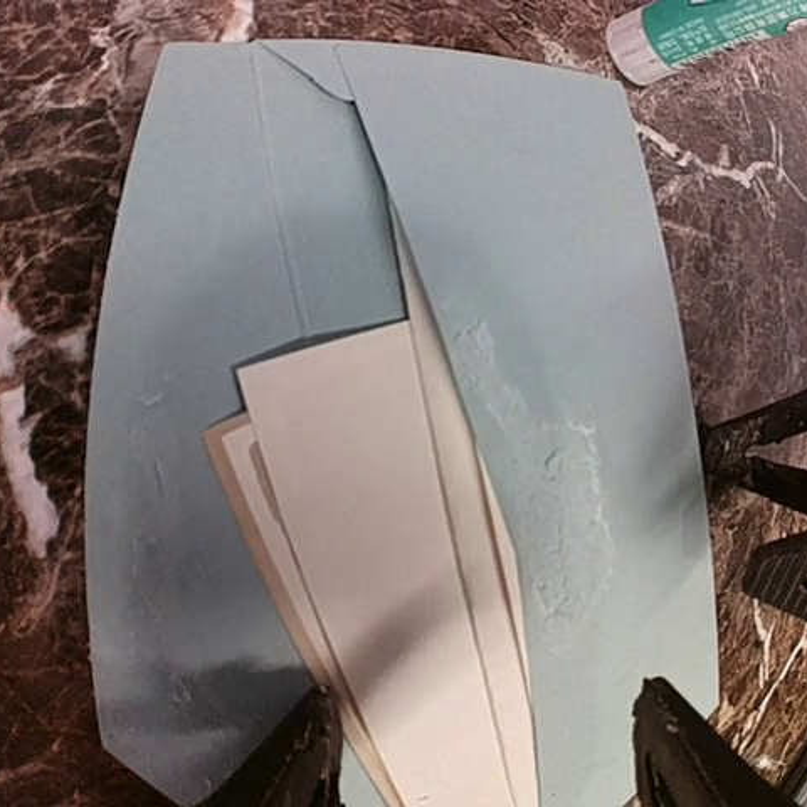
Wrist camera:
What left-right and up-down translation of the end effector aligns it with the envelope at (x=276, y=152), leaving depth alone (mm)?
left: 38 and up: 91
What is the Euclidean distance from the gripper fingertips to the glue stick (mm)? Leave out the unit.
172
Measured only along the gripper's pointing direction, how far away from the fingertips is the envelope at (x=276, y=152) (mm)? Leave out the unit.
39
